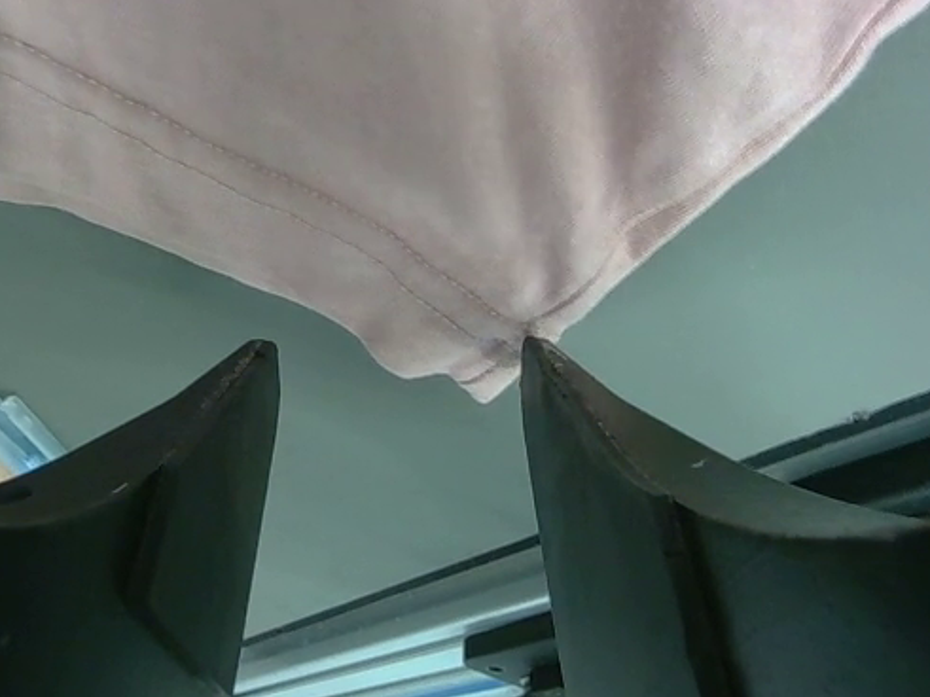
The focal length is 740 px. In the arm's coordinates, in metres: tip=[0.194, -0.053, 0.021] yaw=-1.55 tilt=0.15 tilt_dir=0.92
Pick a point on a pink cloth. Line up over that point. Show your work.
Pink cloth: pixel (413, 71)
Going straight down, the gripper lands at: (398, 348)
Error right in the image ~ 0.002 m
Error up in the image ~ 0.059 m
Image right, in the arm's axes = (cos(yaw), sin(yaw)) = (cos(-1.55), sin(-1.55)) = (0.021, -1.000)
Image up, in the arm's axes = (-sin(yaw), cos(yaw)) = (1.000, 0.021)
Move = error right * image right + error up * image up = 0.002 * (0.021, -1.000) + 0.059 * (1.000, 0.021) = (0.059, -0.001) m
Target = tip + move = (0.194, -0.053) + (0.059, -0.001) = (0.253, -0.054) m
Distance to move = sqrt(0.059**2 + (-0.001)**2) = 0.059 m
Lined up to begin with (within 0.02 m)? 0.059 >= 0.02, so no
